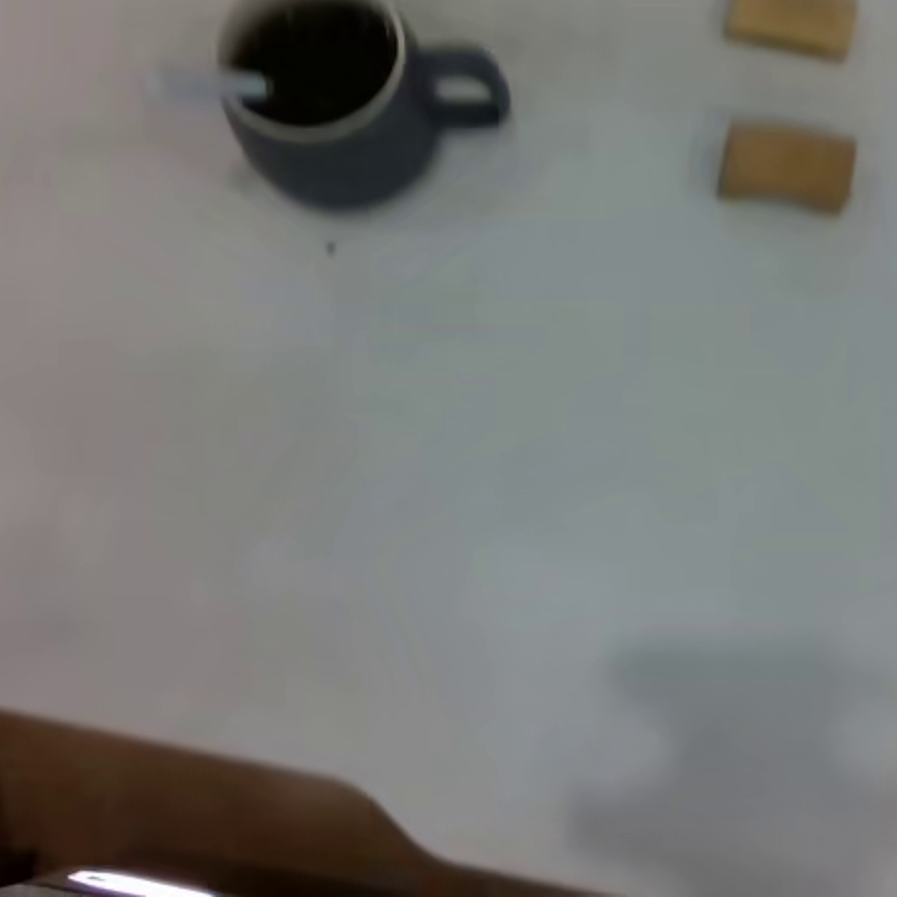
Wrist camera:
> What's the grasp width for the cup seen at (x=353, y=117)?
About 10.5 cm across.
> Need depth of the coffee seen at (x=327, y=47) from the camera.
55.3 cm, roughly.
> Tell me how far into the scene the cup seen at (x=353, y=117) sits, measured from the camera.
It's 51.2 cm away.
